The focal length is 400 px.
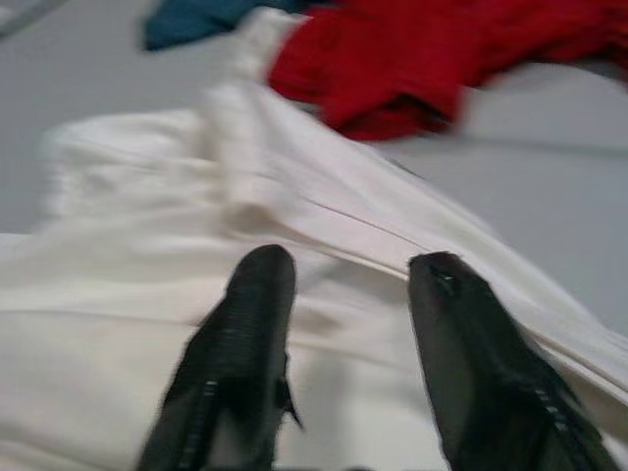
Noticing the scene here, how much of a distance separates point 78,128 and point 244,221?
20.2 cm

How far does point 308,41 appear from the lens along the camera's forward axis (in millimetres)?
307

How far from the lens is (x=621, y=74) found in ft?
0.96

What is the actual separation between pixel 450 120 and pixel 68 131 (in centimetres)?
27.8

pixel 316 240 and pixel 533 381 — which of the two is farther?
pixel 316 240

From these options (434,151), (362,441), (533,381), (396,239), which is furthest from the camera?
(434,151)

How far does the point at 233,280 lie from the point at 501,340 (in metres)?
0.05

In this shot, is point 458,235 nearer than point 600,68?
Yes

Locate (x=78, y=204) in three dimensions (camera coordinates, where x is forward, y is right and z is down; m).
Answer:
(0.269, -0.159, -0.022)

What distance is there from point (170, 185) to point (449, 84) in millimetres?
191

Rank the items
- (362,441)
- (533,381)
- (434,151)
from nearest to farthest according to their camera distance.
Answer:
(533,381)
(362,441)
(434,151)

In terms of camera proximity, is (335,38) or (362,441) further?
(335,38)

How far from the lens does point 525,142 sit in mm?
263

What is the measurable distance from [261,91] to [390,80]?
88 mm

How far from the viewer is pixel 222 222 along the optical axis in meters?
0.18

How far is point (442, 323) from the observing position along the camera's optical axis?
0.08 metres

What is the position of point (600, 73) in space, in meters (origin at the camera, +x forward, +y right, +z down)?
(0.298, 0.219, -0.125)

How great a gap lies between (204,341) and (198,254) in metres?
0.12

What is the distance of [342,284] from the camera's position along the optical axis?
179 mm

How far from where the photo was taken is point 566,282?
198 mm

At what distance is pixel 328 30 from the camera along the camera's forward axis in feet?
0.99

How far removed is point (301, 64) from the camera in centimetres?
30.3

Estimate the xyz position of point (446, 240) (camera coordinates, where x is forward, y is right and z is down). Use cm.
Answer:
(20.8, 7.0, 0.2)
